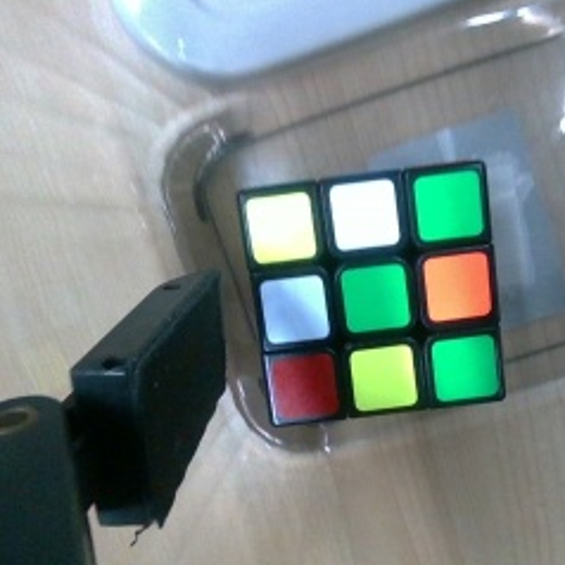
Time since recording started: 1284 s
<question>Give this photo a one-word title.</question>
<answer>Scrambled</answer>
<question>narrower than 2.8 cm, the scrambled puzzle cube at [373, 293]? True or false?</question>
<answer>False.</answer>
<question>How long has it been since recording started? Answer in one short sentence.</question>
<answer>It has been 1284 s since recording started.</answer>
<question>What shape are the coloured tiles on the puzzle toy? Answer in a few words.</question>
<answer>Squares with rounded corners</answer>
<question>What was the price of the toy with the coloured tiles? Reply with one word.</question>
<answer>Unknown</answer>
